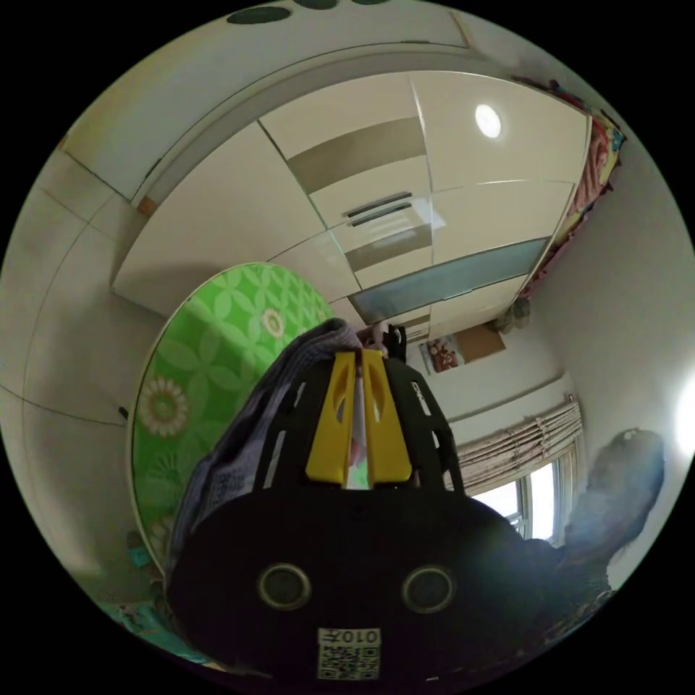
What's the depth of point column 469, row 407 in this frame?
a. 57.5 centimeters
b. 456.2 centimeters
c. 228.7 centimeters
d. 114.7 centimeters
c
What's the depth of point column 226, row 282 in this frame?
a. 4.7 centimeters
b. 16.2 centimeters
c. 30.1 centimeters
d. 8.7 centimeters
c
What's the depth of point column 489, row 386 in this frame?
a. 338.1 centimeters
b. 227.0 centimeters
b
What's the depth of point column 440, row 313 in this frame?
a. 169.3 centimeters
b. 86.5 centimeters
a
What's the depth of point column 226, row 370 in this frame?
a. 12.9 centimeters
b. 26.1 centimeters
b
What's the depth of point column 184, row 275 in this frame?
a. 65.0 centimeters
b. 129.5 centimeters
a
